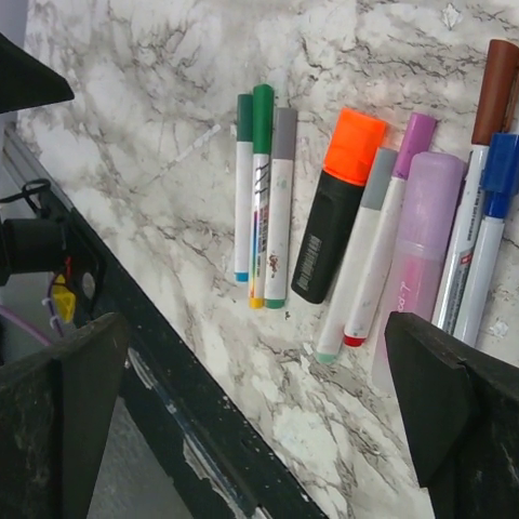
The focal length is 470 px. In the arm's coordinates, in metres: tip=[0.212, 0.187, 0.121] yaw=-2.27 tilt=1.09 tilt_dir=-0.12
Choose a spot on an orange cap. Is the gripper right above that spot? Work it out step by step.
Orange cap: at (357, 140)
Where the gripper would land: (413, 295)
Offset right in the image ≈ -0.031 m
Offset up in the image ≈ 0.076 m
Image right, in the arm's axes = (cos(yaw), sin(yaw)) = (cos(-2.27), sin(-2.27)) = (-0.644, -0.765)
Image up, in the arm's axes = (-sin(yaw), cos(yaw)) = (0.765, -0.644)
Move = offset right × image right + offset up × image up = -0.031 × (-0.644, -0.765) + 0.076 × (0.765, -0.644) = (0.078, -0.025) m
Goal = tip + move = (0.212, 0.187) + (0.078, -0.025) = (0.290, 0.162) m
Length of the move = √(0.078² + (-0.025)²) = 0.082 m
Lined up (within 0.02 m)? 0.082 ≥ 0.02, so no
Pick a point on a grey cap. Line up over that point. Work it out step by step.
Grey cap: at (287, 114)
Where the gripper would land: (413, 295)
Offset right in the image ≈ -0.086 m
Offset up in the image ≈ 0.100 m
Image right, in the arm's axes = (cos(yaw), sin(yaw)) = (cos(-2.27), sin(-2.27)) = (-0.644, -0.765)
Image up, in the arm's axes = (-sin(yaw), cos(yaw)) = (0.765, -0.644)
Move = offset right × image right + offset up × image up = -0.086 × (-0.644, -0.765) + 0.100 × (0.765, -0.644) = (0.132, 0.001) m
Goal = tip + move = (0.212, 0.187) + (0.132, 0.001) = (0.344, 0.188) m
Length of the move = √(0.132² + 0.001²) = 0.132 m
Lined up before the move (within 0.02 m)? 0.132 ≥ 0.02, so no
